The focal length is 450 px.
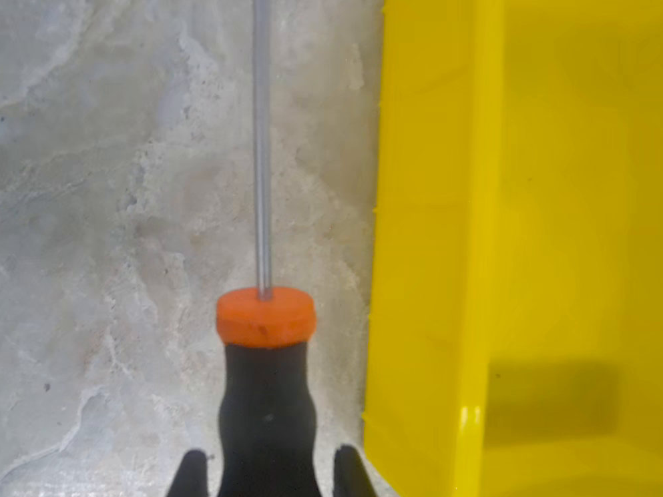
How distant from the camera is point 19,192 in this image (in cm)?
15.7

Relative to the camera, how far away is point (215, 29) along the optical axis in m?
0.185

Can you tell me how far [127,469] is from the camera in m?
0.181

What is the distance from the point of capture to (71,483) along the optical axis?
17.2cm

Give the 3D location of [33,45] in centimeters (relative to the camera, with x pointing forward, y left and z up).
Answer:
(15.6, 11.7, 7.4)

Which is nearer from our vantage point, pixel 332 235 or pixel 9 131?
pixel 9 131

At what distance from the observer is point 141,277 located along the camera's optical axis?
0.586 ft

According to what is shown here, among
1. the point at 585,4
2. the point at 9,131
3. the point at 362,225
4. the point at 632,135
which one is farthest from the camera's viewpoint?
the point at 632,135

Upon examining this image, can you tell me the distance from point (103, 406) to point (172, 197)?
0.277 feet

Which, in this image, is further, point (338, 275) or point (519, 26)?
point (519, 26)

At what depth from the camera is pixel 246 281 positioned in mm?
197

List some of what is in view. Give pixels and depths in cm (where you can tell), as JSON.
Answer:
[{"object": "bin", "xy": [418, 155]}, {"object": "screwdriver", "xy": [263, 320], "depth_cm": 8.5}]

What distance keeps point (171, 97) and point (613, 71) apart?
0.817 ft

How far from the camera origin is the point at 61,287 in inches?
6.53

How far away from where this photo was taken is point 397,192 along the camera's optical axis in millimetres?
199

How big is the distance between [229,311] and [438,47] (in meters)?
0.132

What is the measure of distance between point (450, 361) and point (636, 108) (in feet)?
0.686

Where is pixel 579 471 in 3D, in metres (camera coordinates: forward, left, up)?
(0.236, -0.112, -0.096)
